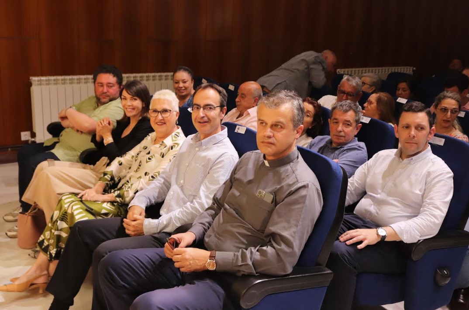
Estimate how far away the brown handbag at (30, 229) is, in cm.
333.6
